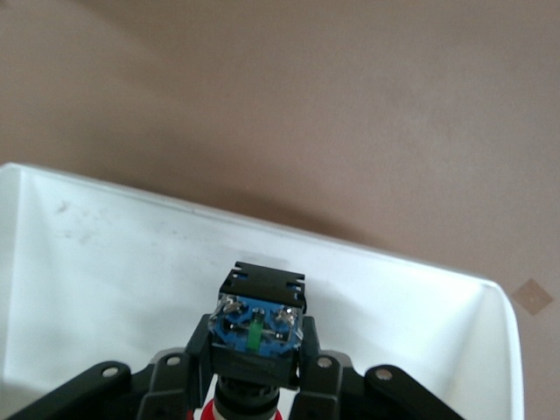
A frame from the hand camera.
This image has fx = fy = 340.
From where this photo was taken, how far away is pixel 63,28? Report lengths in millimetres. Approximately 306 mm
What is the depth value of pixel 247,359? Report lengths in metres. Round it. Approximately 0.13 m
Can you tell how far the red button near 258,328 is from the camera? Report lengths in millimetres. Approximately 130 mm
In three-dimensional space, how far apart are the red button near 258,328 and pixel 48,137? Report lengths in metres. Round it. Approximately 0.32 m
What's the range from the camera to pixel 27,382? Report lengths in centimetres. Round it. Approximately 21 cm
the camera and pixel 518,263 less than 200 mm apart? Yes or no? No
